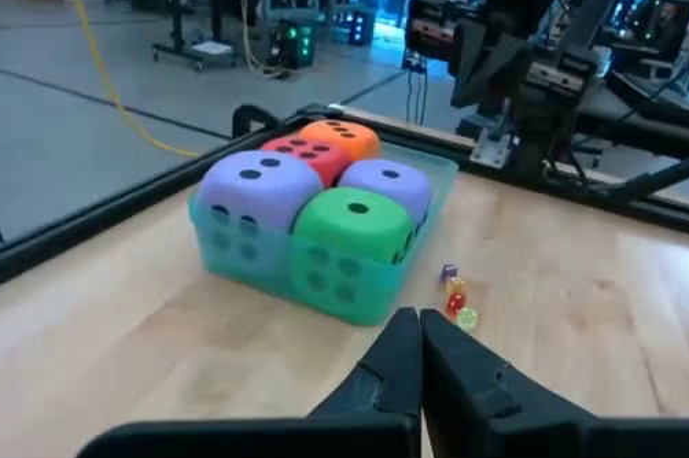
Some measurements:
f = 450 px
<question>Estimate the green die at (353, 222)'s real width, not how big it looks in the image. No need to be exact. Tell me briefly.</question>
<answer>Something like 74 millimetres.</answer>
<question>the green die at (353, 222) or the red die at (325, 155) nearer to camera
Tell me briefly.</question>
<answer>The nearer one is the green die.</answer>
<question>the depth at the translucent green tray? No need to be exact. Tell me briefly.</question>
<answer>Maybe 347 millimetres.</answer>
